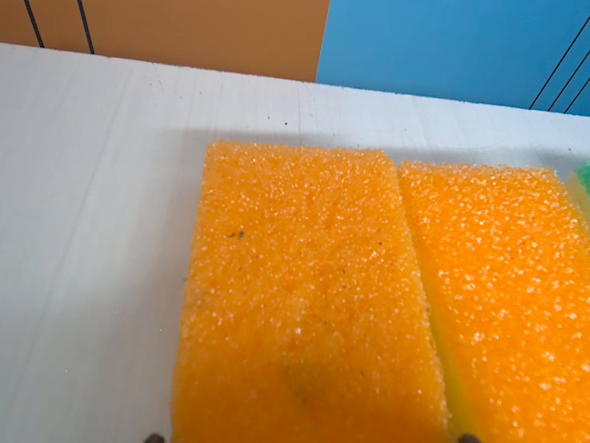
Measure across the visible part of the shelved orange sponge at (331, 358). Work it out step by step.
Real size ≈ 6.5 cm
Opposite edges: (175, 371), (436, 350)
Size in pixels = √((436 − 175)² + (371 − 350)²) = 262 px
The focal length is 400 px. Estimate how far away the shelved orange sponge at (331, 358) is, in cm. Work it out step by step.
Distance from the camera = focal length × real size ÷ size in pixels = 400 × 6.5 ÷ 262 = 9.9 cm
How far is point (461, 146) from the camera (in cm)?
19.7
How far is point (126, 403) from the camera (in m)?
0.106
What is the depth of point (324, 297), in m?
0.108
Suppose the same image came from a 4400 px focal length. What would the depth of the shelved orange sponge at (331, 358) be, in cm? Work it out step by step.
Distance from the camera = focal length × real size ÷ size in pixels = 4400 × 6.5 ÷ 262 = 109.2 cm
